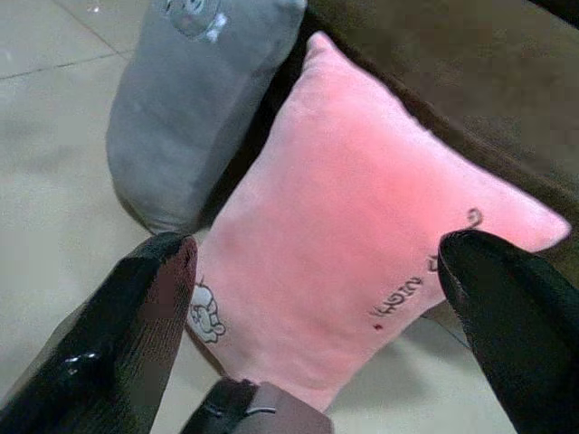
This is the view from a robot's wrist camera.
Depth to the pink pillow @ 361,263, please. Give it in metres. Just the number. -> 0.331
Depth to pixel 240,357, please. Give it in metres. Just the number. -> 0.436
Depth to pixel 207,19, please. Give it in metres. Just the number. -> 0.406
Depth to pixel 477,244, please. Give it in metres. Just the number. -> 0.087
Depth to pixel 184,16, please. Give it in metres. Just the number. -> 0.422
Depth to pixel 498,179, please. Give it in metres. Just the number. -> 0.335
